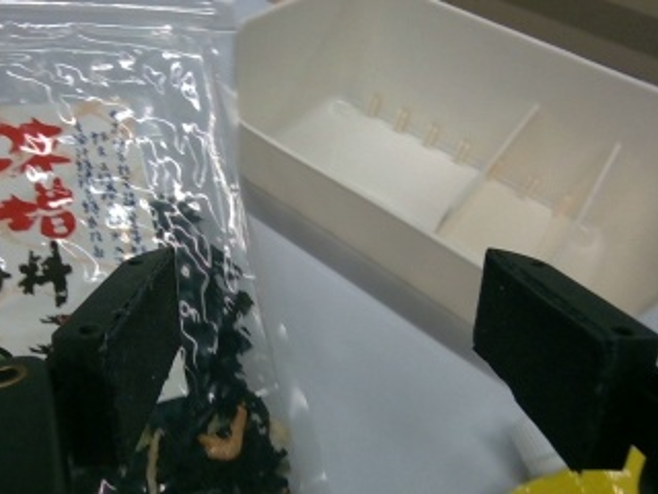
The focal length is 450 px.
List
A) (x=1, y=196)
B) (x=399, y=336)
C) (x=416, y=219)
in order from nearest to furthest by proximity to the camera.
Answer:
(x=1, y=196), (x=399, y=336), (x=416, y=219)

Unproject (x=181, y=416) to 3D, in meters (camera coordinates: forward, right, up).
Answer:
(0.149, -0.051, -0.058)

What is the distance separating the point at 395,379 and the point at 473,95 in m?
0.193

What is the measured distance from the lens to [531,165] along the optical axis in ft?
0.989

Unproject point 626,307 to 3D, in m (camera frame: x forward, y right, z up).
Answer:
(0.204, 0.128, -0.026)

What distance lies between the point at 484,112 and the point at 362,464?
0.750ft

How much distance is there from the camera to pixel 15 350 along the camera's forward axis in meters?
0.134

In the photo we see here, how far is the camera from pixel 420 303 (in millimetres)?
246

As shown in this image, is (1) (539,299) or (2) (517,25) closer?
(1) (539,299)

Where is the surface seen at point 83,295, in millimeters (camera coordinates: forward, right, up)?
(147, -85, -17)

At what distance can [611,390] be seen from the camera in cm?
7.0

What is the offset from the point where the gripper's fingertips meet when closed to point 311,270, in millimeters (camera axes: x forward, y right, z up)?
(135, -9, -7)

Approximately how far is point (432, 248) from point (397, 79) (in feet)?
0.537

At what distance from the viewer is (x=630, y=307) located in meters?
0.199

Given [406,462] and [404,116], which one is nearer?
[406,462]

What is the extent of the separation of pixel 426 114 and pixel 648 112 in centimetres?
12.6

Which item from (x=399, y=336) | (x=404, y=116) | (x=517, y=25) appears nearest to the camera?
(x=399, y=336)

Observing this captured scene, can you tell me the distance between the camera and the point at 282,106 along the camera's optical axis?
29.8 centimetres

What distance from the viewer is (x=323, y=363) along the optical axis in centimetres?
21.3

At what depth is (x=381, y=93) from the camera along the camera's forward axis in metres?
0.336

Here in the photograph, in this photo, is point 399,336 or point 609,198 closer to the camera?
point 399,336

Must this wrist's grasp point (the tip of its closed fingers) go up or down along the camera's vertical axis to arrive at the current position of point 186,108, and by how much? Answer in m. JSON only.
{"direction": "up", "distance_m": 0.066}

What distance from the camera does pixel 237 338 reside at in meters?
0.167

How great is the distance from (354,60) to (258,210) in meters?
0.144

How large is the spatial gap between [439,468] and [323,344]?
0.072 metres

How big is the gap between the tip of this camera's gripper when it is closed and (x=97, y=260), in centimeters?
9.0

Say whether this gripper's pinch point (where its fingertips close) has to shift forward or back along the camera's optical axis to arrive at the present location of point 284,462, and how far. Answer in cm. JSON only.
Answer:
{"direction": "forward", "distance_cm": 4.9}
